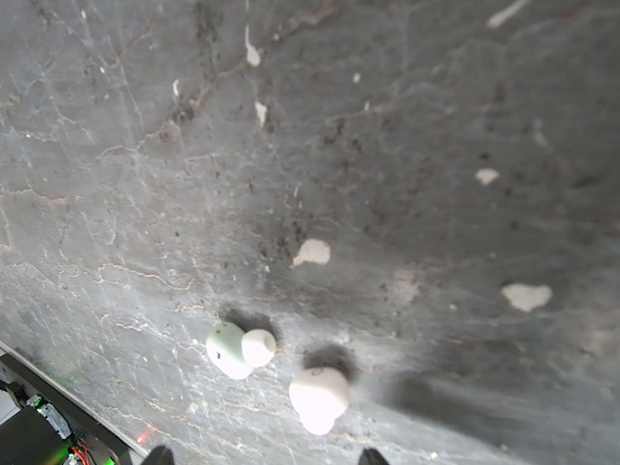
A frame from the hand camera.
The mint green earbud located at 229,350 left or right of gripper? Left
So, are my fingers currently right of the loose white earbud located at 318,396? No
